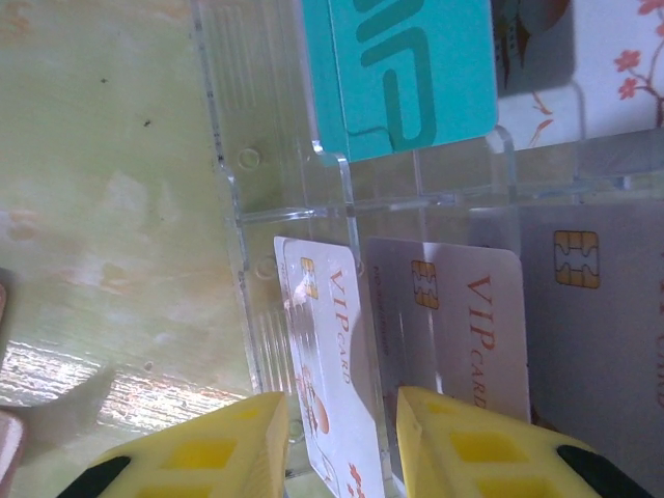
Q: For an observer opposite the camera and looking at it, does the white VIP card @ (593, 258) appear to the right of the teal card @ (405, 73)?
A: no
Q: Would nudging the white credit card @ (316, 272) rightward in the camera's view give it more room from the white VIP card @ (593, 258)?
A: no
